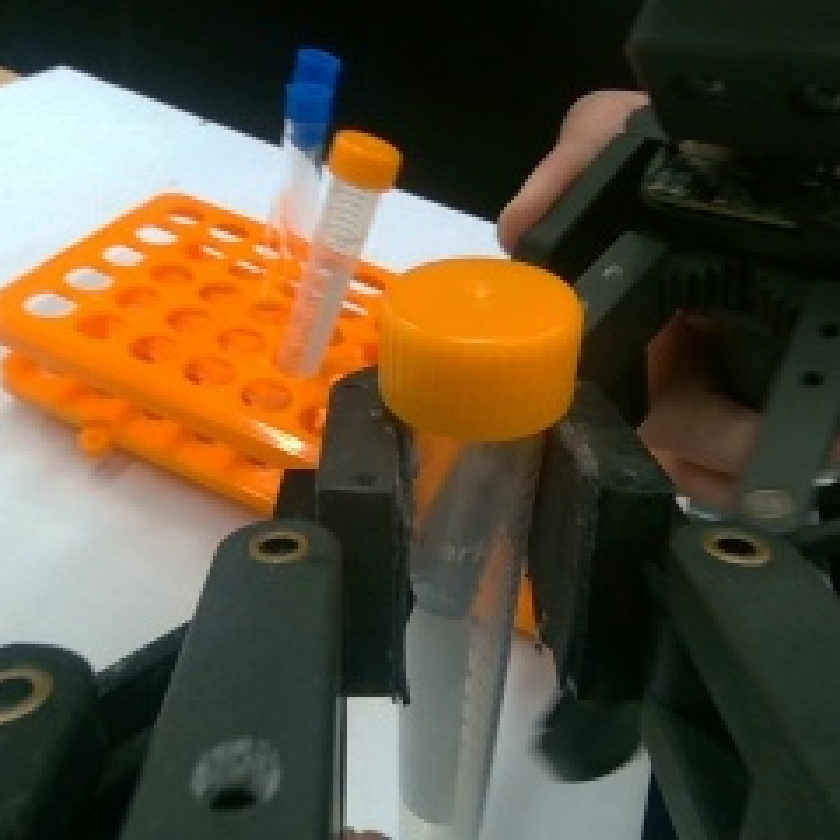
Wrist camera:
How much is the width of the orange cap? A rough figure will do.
About 0.02m
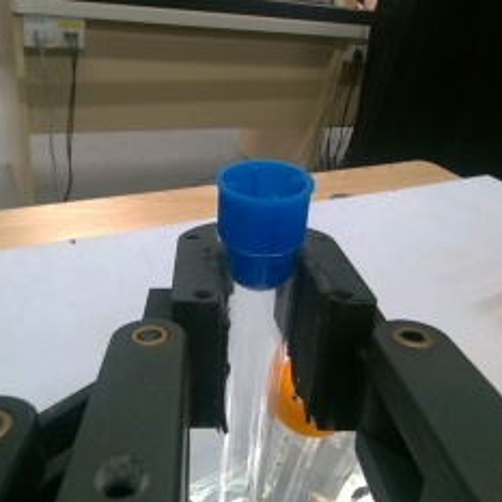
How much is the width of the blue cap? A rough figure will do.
About 0.02m
